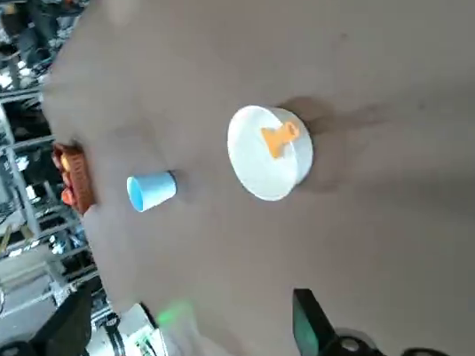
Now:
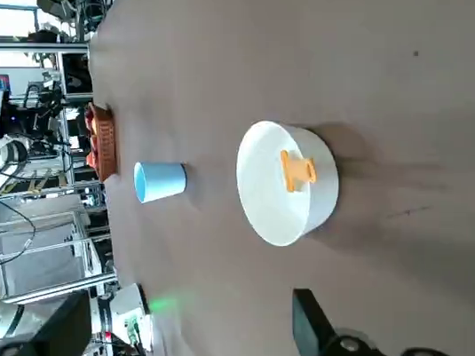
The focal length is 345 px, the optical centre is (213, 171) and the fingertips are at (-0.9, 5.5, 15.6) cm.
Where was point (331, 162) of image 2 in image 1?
[303, 126]
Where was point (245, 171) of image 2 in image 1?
[236, 152]
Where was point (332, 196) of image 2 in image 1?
[309, 152]
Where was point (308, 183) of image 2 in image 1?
[291, 142]
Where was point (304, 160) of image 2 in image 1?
[285, 124]
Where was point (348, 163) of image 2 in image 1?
[315, 124]
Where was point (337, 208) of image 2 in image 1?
[315, 160]
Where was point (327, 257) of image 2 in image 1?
[315, 201]
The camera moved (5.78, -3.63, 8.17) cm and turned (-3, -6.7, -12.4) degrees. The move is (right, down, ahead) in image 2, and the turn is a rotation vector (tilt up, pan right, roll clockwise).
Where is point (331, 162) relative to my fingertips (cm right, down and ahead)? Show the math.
Same point in image 1: (303, 126)
Lens distortion: small
With the camera's turn undone = (303, 126) rotated by (3, 6.7, 12.4) degrees = (358, 131)
Shift in y = 131 - 162 = -31 px
Pixels from centre = 131 - 171 = -40 px
Depth = (focal length × move down - pixels from centre × move ahead) / shift = (345 × (-3.63) - (-40) × 8.17) / (-31) = (-1252.35 - (-326.8)) / (-31) = -925.55 / (-31) = 29.9 cm
Right of the camera = (x - centre x) × depth / focal length = (331 - 213) × 29.9 / 345 = 10.2 cm
Down from the camera = (y - centre y) × depth / focal length = (162 - 171) × 29.9 / 345 = -0.8 cm
From the fingertips = (right, down, depth) - fingertips = (10.2, -0.8, 29.9) - (-0.9, 5.5, 15.6) = (11.1, -6.3, 14.3) cm
Is that point where the fingertips would close? no
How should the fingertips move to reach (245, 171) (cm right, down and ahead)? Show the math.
Same point in image 1: (236, 152)
Lens distortion: small
With the camera's turn undone = (236, 152) rotated by (3, 6.7, 12.4) degrees = (283, 143)
Shift in x = 283 - 245 = 38 px
Pixels from centre = 283 - 213 = 70 px
Depth = (focal length × move right - pixels from centre × move ahead) / shift = (345 × 5.78 - 70 × 8.17) / 38 = (1994.1 - 571.9) / 38 = 1422.2 / 38 = 37.4 cm
Right of the camera = (x - centre x) × depth / focal length = (245 - 213) × 37.4 / 345 = 3.5 cm
Down from the camera = (y - centre y) × depth / focal length = (171 - 171) × 37.4 / 345 = 0.0 cm
From the fingertips = (right, down, depth) - fingertips = (3.5, 0.0, 37.4) - (-0.9, 5.5, 15.6) = (4.4, -5.5, 21.8) cm
Is that point where the fingertips would close? no
